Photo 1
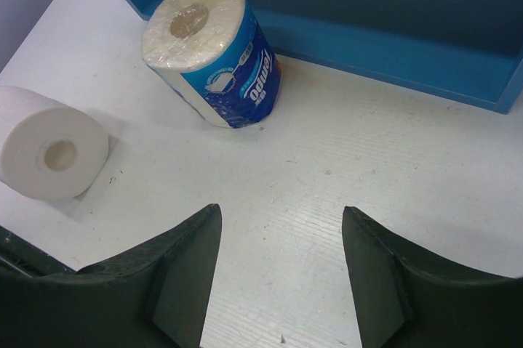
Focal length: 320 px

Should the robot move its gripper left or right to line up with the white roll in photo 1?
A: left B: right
A: left

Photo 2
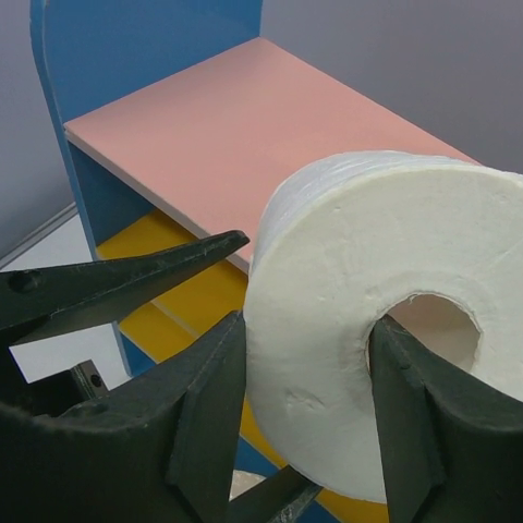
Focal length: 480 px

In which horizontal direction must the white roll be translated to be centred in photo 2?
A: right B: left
B: left

